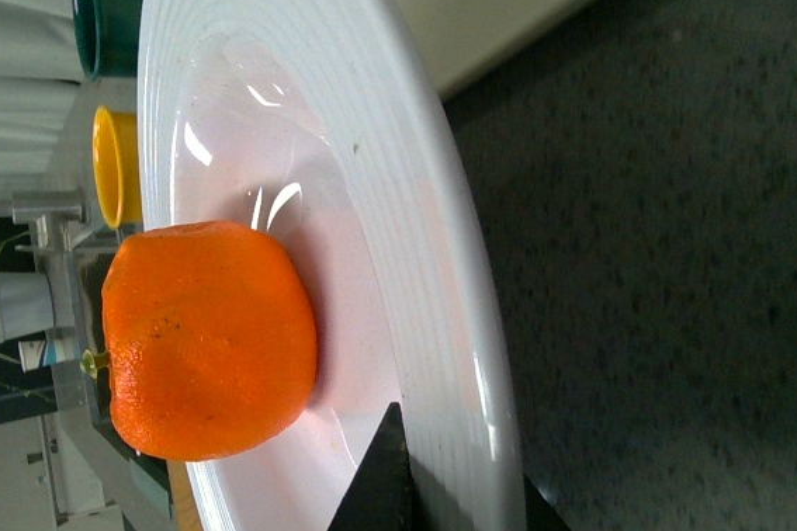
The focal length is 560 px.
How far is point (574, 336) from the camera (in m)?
0.164
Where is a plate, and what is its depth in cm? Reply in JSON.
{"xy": [293, 122], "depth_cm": 15.5}
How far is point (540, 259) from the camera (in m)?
0.170
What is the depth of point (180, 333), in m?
0.148
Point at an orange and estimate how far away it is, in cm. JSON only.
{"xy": [208, 316], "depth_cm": 15.2}
